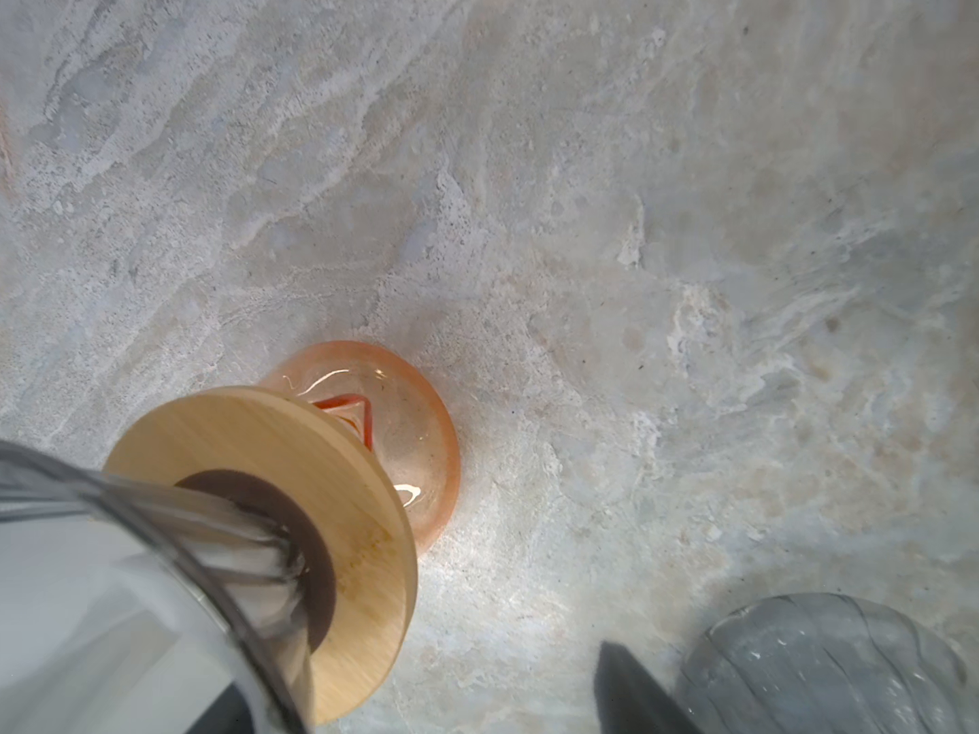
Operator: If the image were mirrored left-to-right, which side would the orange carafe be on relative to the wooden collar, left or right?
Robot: left
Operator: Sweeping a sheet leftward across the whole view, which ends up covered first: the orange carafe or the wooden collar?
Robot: the orange carafe
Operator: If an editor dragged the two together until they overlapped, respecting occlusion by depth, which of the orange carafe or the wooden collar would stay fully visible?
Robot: the wooden collar
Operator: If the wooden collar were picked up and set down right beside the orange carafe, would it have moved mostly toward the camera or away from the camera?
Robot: away from the camera
